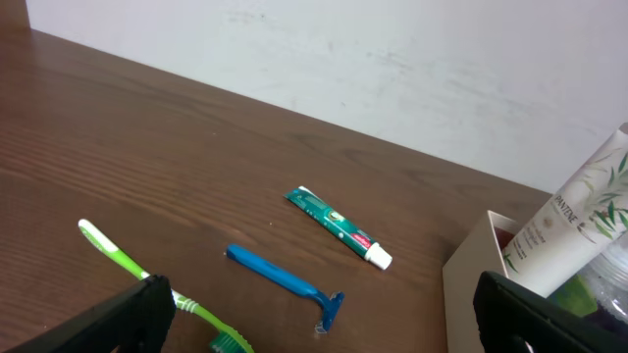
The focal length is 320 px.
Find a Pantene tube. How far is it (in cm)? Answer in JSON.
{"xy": [579, 222], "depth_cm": 23.5}
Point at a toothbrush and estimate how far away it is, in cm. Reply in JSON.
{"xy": [232, 337], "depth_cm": 22.9}
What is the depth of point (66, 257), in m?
0.25
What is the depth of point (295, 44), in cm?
54.7
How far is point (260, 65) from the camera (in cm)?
57.2
